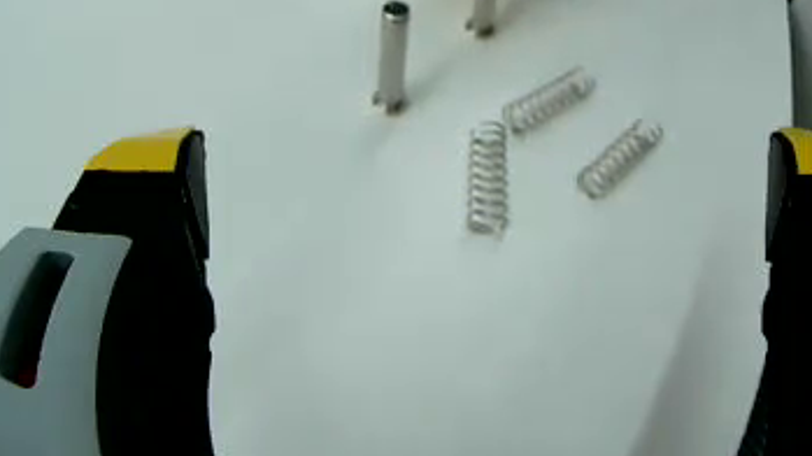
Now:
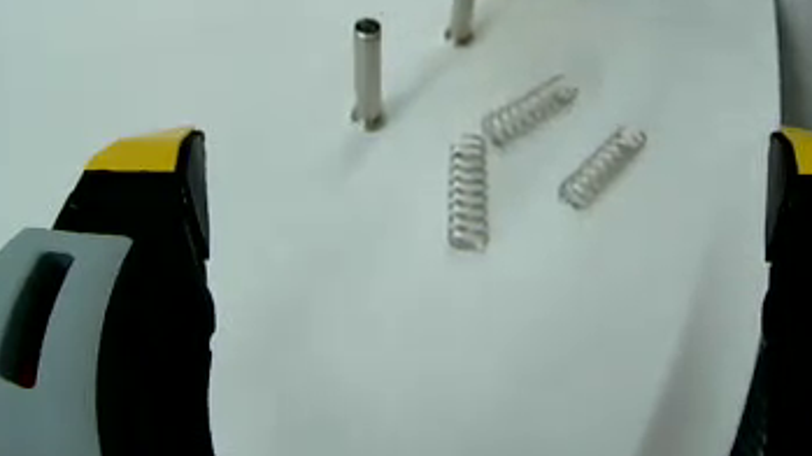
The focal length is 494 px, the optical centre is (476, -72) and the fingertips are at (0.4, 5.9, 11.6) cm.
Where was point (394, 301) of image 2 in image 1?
[409, 284]
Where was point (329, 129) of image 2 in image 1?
[347, 114]
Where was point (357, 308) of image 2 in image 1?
[370, 291]
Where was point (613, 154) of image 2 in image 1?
[630, 146]
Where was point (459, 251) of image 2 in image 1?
[476, 237]
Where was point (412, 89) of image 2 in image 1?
[433, 76]
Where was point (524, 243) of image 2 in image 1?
[540, 230]
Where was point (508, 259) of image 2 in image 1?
[523, 246]
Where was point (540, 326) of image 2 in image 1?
[555, 313]
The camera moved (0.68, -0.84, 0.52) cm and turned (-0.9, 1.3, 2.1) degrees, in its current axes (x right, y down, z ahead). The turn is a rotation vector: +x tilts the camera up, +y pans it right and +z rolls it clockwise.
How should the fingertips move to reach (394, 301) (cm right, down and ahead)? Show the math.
Match in image 1: (409, 284)
Lens distortion: too large to triangulate
Depth ≈ 14.0 cm
Right of the camera ≈ -3.0 cm
Down from the camera ≈ 13.6 cm
From the fingertips = (right, down, depth) - fingertips = (-3.0, 13.6, 14.0) - (0.4, 5.9, 11.6) = (-3.4, 7.7, 2.4) cm
Between the fingers? no
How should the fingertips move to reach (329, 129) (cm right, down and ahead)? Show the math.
Match in image 1: (347, 114)
Lens distortion: too large to triangulate
Depth ≈ 20.9 cm
Right of the camera ≈ -6.9 cm
Down from the camera ≈ 9.3 cm
From the fingertips = (right, down, depth) - fingertips = (-6.9, 9.3, 20.9) - (0.4, 5.9, 11.6) = (-7.3, 3.4, 9.3) cm
Between the fingers? no
